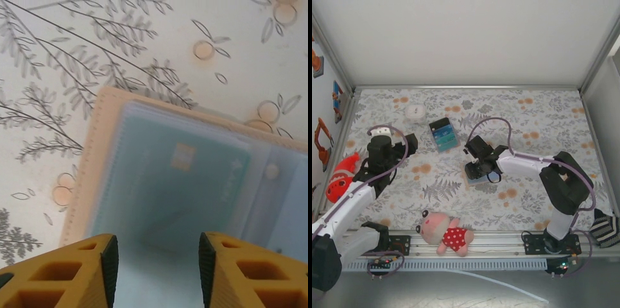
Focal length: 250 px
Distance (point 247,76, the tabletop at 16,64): 0.11 metres
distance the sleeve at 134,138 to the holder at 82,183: 0.03 metres
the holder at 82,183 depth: 0.12 metres
